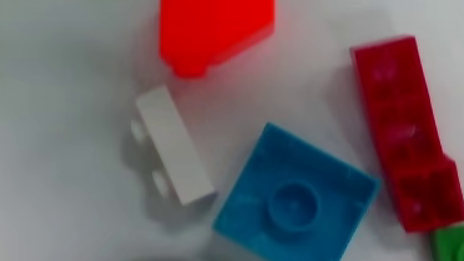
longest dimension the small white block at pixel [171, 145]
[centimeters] Somewhere around 3.1 cm.
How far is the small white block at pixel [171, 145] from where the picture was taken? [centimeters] 19.9 cm from the camera.
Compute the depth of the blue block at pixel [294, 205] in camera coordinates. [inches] About 7.7 in from the camera.
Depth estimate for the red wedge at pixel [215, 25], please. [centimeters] Looks like 20.2 cm.
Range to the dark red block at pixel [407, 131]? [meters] 0.193 m, roughly.
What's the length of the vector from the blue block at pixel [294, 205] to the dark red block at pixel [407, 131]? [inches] My estimate is 1.3 in.
